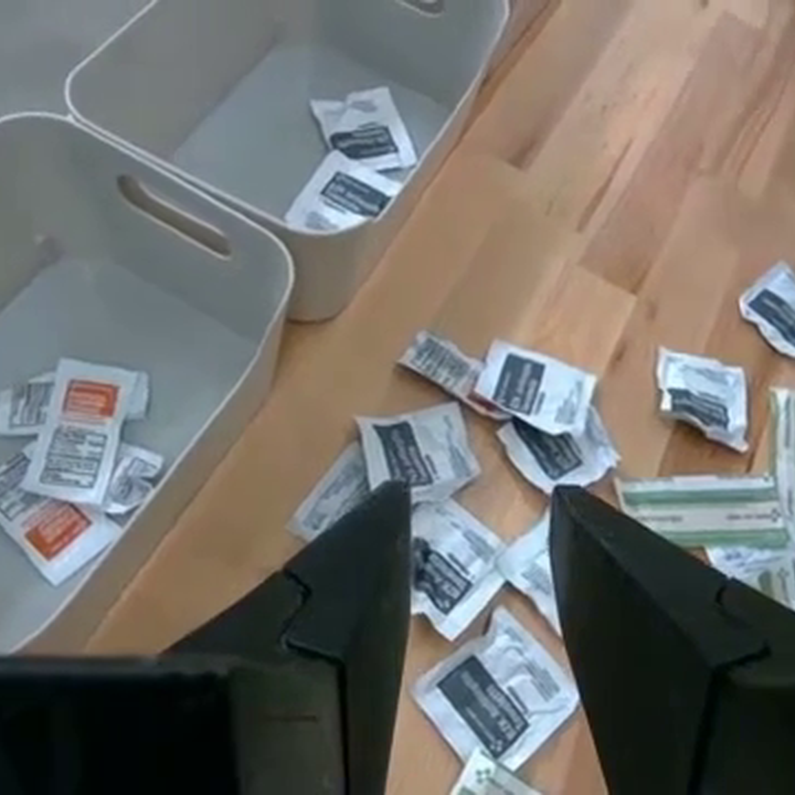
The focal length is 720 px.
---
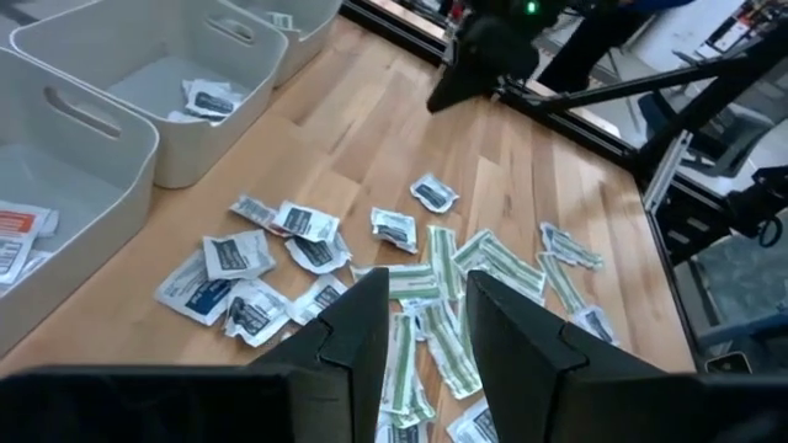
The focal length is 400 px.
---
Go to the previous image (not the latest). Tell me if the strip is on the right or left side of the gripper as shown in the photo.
right
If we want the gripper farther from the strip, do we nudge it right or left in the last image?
left
